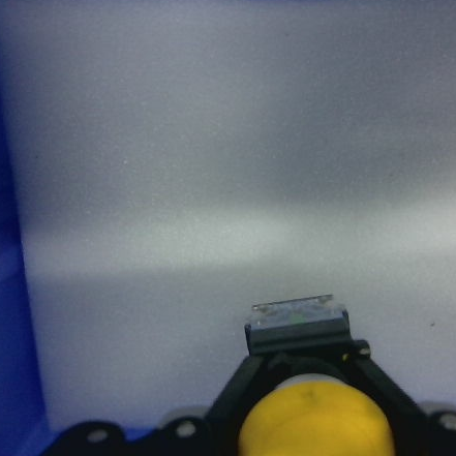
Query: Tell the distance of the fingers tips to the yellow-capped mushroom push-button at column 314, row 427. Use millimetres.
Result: 47 mm.
